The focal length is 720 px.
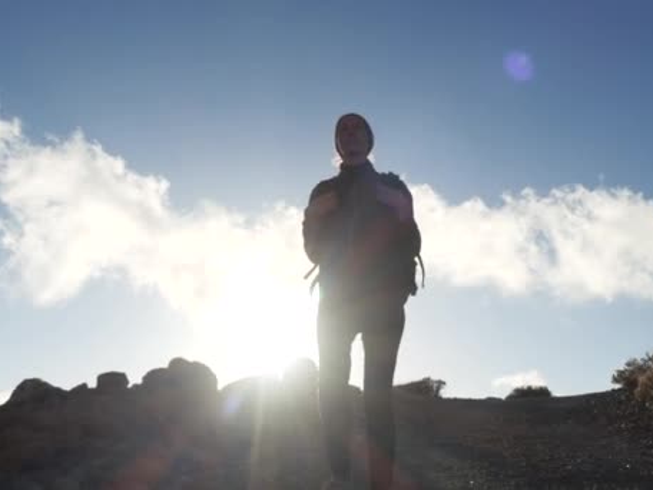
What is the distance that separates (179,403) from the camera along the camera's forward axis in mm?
10954

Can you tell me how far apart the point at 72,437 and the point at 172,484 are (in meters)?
2.27

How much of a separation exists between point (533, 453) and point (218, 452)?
378cm

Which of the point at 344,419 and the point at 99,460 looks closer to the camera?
the point at 344,419

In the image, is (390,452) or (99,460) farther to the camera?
(99,460)

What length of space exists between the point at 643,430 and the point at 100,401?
25.2ft

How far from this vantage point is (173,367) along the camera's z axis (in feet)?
42.4

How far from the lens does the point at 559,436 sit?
33.9 ft

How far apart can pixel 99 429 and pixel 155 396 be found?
2065 millimetres

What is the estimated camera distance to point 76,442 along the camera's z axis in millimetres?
8535

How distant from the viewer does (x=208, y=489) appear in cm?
649

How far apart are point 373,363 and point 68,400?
8460mm

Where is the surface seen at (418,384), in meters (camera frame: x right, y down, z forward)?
(2.61, 3.94, 20.30)

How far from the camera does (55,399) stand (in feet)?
38.0

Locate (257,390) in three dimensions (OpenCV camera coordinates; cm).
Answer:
(-108, 228, 1140)

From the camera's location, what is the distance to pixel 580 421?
1182 cm

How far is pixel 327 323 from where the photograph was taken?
4139 millimetres

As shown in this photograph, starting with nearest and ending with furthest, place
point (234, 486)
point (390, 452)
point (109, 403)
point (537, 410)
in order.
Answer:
point (390, 452) < point (234, 486) < point (109, 403) < point (537, 410)

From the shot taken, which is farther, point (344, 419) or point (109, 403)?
point (109, 403)

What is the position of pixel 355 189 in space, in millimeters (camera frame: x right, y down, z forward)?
(170, -318, 4161)

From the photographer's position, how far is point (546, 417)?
12.7m

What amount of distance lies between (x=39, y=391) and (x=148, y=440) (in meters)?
4.43

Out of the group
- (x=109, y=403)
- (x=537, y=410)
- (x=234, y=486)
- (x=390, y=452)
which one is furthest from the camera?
(x=537, y=410)
